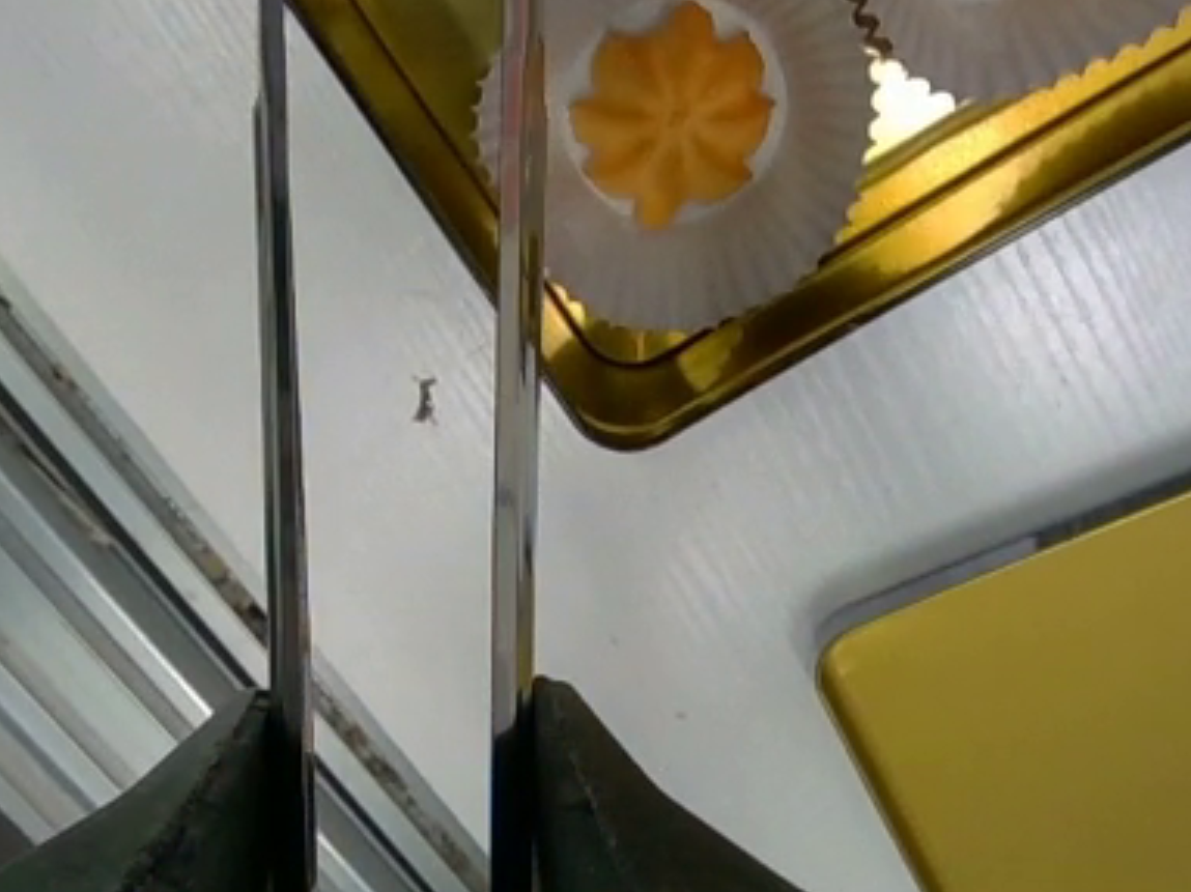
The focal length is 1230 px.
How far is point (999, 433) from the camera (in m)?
0.295
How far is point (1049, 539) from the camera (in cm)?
30.6
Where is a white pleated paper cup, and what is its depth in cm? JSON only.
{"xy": [775, 231], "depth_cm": 25.7}
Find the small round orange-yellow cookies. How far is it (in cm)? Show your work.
Location: (676, 116)
Edge pixels: (586, 153), (764, 72)
Size in the image = √((764 − 586)² + (153 − 72)²) = 196 px
True size ≈ 4.0 cm
Distance from the camera = focal length × true size ÷ size in the image = 1230 × 4.0 ÷ 196 = 25.1 cm
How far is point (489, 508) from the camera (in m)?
0.327
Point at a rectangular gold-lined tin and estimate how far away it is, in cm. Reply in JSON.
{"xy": [943, 200], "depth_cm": 26.6}
